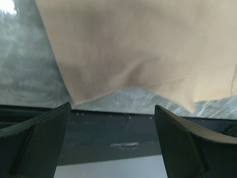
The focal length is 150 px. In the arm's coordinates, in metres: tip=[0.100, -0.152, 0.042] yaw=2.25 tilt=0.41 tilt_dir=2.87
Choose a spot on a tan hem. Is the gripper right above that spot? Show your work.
Tan hem: pixel (140, 48)
Where the gripper would land: (103, 87)
Error right in the image ≈ 0.045 m
Error up in the image ≈ 0.045 m
Image right, in the arm's axes = (cos(yaw), sin(yaw)) = (cos(2.25), sin(2.25)) = (-0.628, 0.778)
Image up, in the arm's axes = (-sin(yaw), cos(yaw)) = (-0.778, -0.628)
Move = error right · image right + error up · image up = 0.045 · (-0.628, 0.778) + 0.045 · (-0.778, -0.628) = (-0.063, 0.007) m
Target = tip + move = (0.100, -0.152) + (-0.063, 0.007) = (0.037, -0.145) m
Distance to move = √((-0.063)² + 0.007²) = 0.063 m
Lined up (within 0.02 m)? 0.063 ≥ 0.02, so no
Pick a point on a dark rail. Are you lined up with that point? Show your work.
Dark rail: pixel (118, 129)
Where the gripper would land: (103, 87)
Error right in the image ≈ 0.019 m
Error up in the image ≈ -0.088 m
Image right, in the arm's axes = (cos(yaw), sin(yaw)) = (cos(2.25), sin(2.25)) = (-0.628, 0.778)
Image up, in the arm's axes = (-sin(yaw), cos(yaw)) = (-0.778, -0.628)
Move = error right · image right + error up · image up = 0.019 · (-0.628, 0.778) + (-0.088) · (-0.778, -0.628) = (0.057, 0.070) m
Target = tip + move = (0.100, -0.152) + (0.057, 0.070) = (0.157, -0.082) m
Distance to move = √(0.057² + 0.070²) = 0.090 m
Lined up (within 0.02 m)? 0.090 ≥ 0.02, so no
